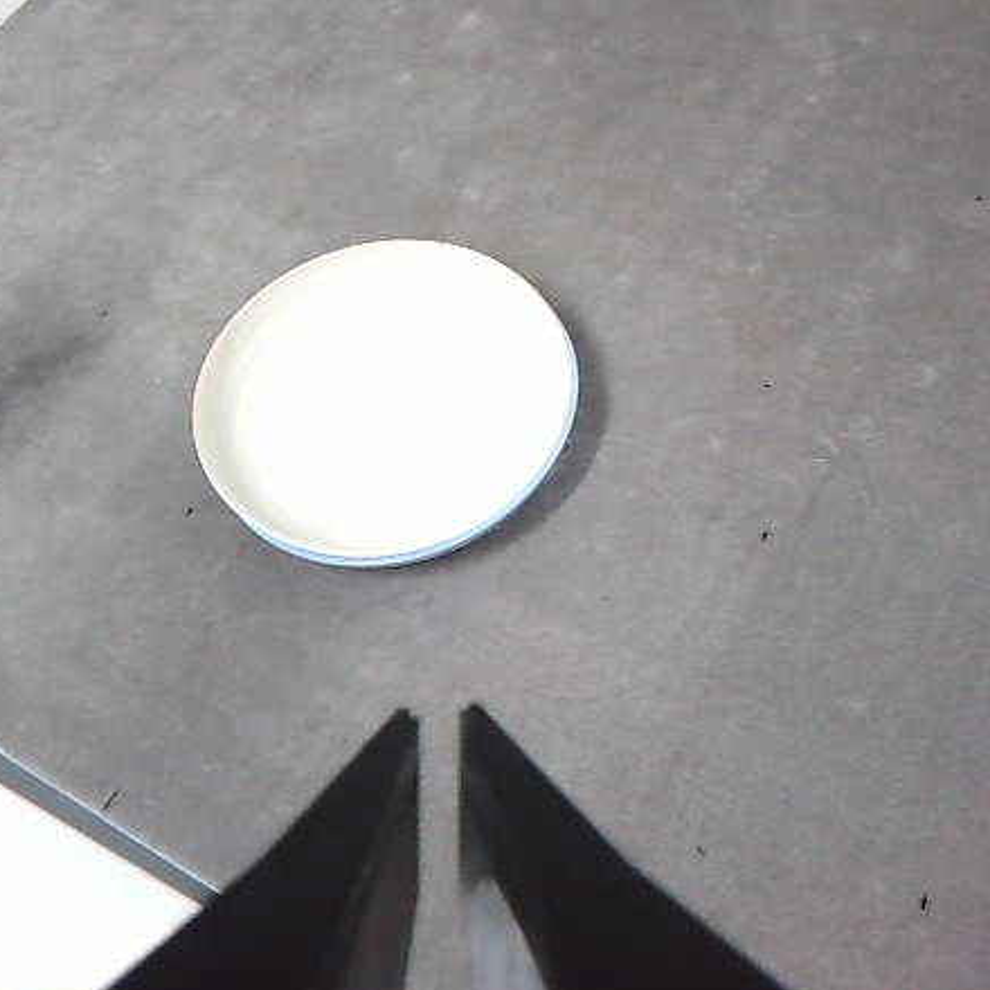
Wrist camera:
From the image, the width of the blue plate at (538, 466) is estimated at 19.9 cm.
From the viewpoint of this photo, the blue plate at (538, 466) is 49.9 cm away.
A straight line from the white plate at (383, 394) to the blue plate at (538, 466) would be 10.1 cm long.
